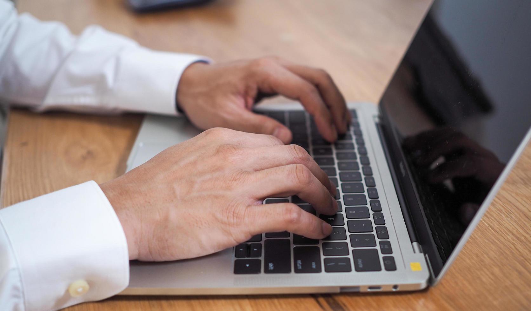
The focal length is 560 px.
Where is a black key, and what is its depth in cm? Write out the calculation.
Pixel: (277, 256)
Endpoints: (277, 239), (277, 273)
Size in pixels = 273 - 239 = 34 px
Actual size: about 2.3 cm
Depth = focal length * actual size / size in pixels = 560 * 2.3 / 34 = 37.9 cm
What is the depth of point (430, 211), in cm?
38.9
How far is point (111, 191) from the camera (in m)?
0.38
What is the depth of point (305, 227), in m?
0.36
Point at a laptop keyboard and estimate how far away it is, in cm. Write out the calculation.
Pixel: (347, 223)
Endpoints: (307, 273), (355, 110)
Size in pixels = sqrt((355 - 307)^2 + (273 - 110)^2) = 170 px
Actual size: about 11.7 cm
Depth = focal length * actual size / size in pixels = 560 * 11.7 / 170 = 38.5 cm
